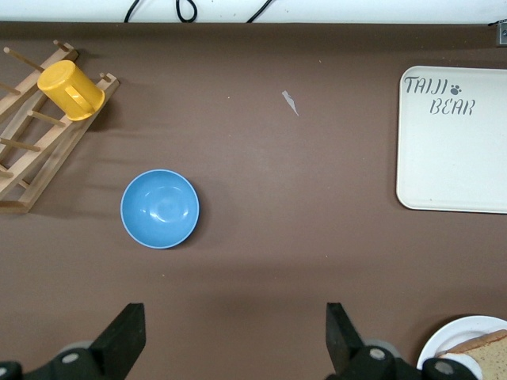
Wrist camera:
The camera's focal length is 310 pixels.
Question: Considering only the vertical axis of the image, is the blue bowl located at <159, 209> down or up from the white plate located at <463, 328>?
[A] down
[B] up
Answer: [B]

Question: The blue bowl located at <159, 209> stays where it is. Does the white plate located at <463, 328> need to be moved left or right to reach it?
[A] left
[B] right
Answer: [A]

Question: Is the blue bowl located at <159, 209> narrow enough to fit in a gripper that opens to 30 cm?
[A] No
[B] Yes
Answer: [B]

